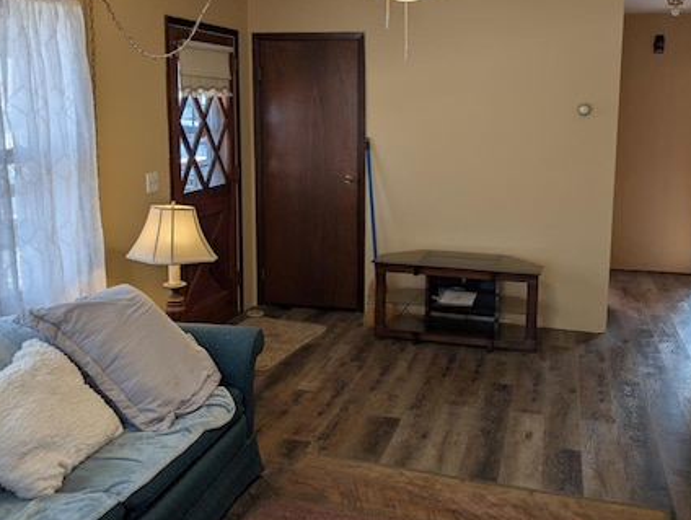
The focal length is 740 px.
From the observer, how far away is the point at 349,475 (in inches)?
125

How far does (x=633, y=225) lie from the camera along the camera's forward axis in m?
6.97

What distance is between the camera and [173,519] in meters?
2.47

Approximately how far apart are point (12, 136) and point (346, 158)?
2.63 m

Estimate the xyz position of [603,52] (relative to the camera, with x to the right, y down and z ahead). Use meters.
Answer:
(1.70, -1.36, 4.68)

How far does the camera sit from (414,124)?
5.18 metres

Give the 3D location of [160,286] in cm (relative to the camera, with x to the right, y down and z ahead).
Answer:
(-107, 15, 435)

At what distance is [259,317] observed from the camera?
5.52 meters

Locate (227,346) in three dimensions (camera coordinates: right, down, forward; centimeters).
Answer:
(-48, 35, 305)

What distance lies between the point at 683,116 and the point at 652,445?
13.9 ft

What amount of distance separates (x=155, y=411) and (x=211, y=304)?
8.25ft

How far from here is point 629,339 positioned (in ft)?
16.3

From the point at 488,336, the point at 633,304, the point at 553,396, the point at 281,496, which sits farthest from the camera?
the point at 633,304

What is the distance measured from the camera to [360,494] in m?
3.02

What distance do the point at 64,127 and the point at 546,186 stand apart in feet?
10.1

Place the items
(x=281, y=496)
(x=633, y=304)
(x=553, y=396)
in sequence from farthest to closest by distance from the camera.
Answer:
(x=633, y=304) > (x=553, y=396) > (x=281, y=496)

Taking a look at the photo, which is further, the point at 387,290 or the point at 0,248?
the point at 387,290

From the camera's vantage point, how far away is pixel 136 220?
4126 millimetres

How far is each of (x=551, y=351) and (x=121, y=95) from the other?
9.92 feet

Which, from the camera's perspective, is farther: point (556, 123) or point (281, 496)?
point (556, 123)

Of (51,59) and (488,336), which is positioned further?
(488,336)

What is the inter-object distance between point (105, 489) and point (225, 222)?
3201 millimetres

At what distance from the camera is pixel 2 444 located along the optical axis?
2.21 meters
